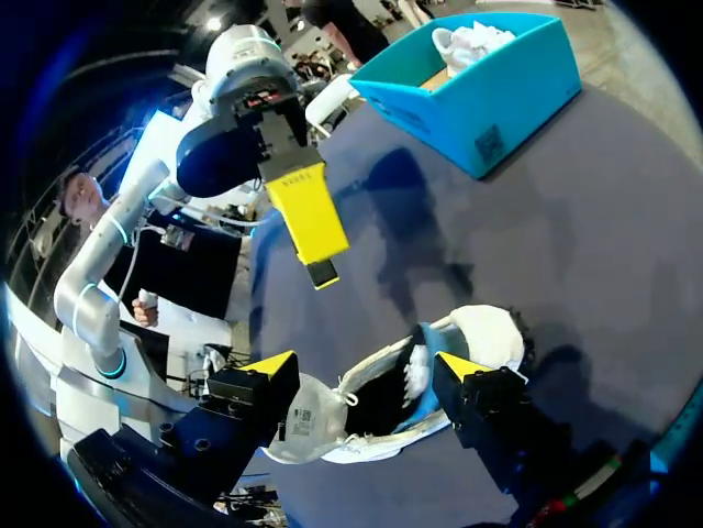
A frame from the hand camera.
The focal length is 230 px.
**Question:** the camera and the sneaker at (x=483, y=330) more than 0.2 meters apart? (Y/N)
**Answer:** N.

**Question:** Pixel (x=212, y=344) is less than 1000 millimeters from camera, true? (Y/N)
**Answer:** N.

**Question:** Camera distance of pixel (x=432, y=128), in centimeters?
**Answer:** That's 25.4 centimeters.

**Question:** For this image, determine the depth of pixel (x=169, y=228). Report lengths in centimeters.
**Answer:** It's about 64.8 centimeters away.

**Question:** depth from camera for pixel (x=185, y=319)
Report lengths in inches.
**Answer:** It's 85.7 inches away.

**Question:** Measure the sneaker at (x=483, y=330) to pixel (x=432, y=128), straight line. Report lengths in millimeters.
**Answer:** Around 260 millimeters, point to point.

